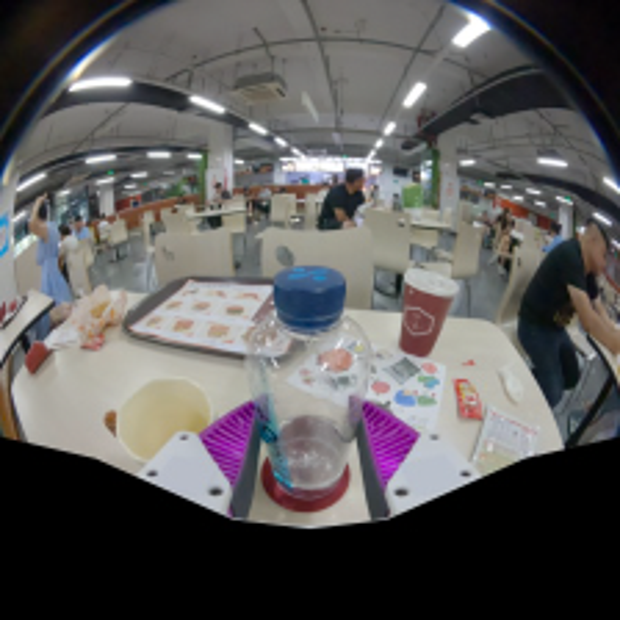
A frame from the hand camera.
Q: I'd like to know the distance between the red paper cup at column 427, row 308 and the white counter at column 195, row 375. Answer in mm.
A: around 361 mm
Q: I'd like to know the distance between the point at column 159, row 184 and the blue cap at column 311, row 294. Answer in mm.
A: around 8779 mm
Q: I'd like to know the distance between the point at column 137, row 267 and the point at column 336, row 399. Answer in mm.
A: around 4439 mm
Q: I'd like to know the distance between the point at column 482, row 405 and the point at column 474, row 233. Answer in mm.
A: around 1678 mm
Q: I'd like to know the distance between the point at column 236, row 399 and the point at column 466, row 217. Answer in mm.
A: around 7072 mm
